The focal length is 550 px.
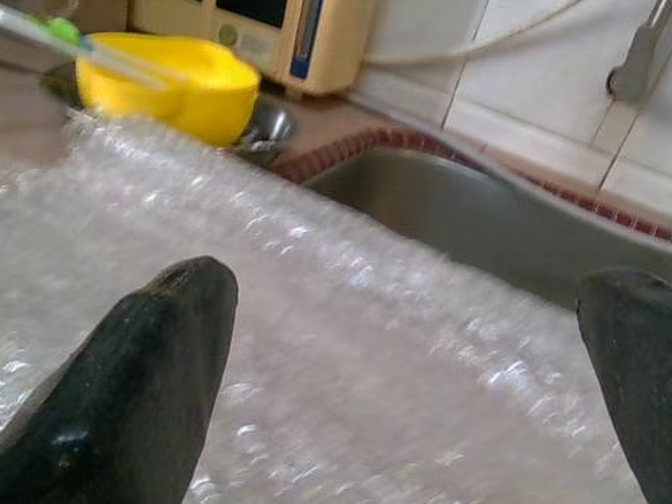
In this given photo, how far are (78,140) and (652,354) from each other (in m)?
0.253

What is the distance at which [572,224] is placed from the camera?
521 millimetres

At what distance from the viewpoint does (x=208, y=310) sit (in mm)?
90

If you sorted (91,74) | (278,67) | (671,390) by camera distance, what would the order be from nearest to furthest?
(671,390)
(91,74)
(278,67)

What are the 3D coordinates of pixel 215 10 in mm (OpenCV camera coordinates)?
(-113, -228, 518)

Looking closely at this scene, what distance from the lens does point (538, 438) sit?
6.43 inches

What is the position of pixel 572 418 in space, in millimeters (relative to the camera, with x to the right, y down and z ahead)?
(77, 55, 173)

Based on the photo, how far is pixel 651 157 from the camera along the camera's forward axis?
557 millimetres

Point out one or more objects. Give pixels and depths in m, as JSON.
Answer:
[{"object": "bubble wrap", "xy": [373, 398], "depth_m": 0.164}]

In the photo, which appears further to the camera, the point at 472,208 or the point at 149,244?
the point at 472,208

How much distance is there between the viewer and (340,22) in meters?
0.498

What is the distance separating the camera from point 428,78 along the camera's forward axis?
2.049 feet

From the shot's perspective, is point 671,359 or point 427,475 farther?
point 427,475

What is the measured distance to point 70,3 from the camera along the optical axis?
490mm

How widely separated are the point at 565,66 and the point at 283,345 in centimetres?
51.8

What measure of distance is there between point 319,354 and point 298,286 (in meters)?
0.034

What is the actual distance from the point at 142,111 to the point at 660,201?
0.528 meters

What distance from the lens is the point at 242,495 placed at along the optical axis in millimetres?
134
